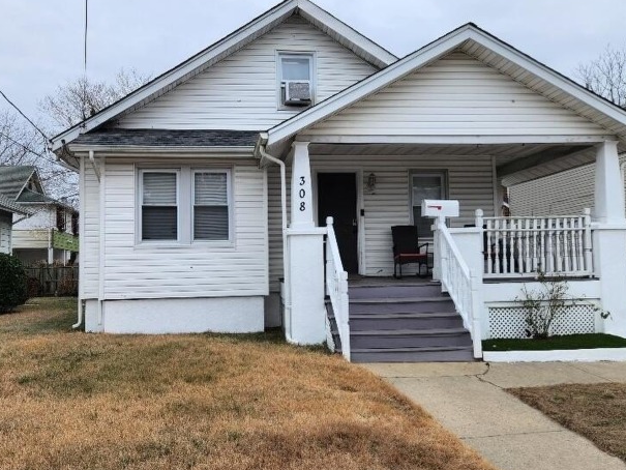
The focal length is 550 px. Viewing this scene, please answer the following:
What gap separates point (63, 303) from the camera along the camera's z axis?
1850cm

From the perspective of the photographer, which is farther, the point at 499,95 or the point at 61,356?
the point at 499,95

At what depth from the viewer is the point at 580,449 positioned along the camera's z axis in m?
4.50

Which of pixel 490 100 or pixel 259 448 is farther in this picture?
pixel 490 100

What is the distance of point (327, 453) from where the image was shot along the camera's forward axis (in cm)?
402

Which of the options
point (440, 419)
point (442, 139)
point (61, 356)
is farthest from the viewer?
point (442, 139)

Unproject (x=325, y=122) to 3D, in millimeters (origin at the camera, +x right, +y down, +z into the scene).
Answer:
(192, -1786, 8853)

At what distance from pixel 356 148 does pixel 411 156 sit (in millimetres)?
1643

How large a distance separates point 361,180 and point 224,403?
282 inches

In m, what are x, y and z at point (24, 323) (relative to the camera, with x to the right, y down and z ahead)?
(-6.33, 1.94, 11.86)

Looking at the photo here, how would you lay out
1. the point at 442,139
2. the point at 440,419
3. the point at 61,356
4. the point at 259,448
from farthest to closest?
1. the point at 442,139
2. the point at 61,356
3. the point at 440,419
4. the point at 259,448

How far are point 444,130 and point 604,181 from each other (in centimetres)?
288

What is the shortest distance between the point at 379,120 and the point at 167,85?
4603mm

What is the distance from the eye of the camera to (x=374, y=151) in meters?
11.0

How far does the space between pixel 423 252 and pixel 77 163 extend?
7.24 metres

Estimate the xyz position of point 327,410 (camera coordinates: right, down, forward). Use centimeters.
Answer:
(13, 160, 503)

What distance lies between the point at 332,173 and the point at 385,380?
5.82m

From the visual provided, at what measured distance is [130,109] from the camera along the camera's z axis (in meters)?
11.0

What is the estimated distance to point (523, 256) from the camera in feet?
30.9

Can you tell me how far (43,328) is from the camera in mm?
10776

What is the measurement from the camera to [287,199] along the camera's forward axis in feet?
35.3

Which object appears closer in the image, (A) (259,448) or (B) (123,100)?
(A) (259,448)

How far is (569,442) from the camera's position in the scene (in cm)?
468
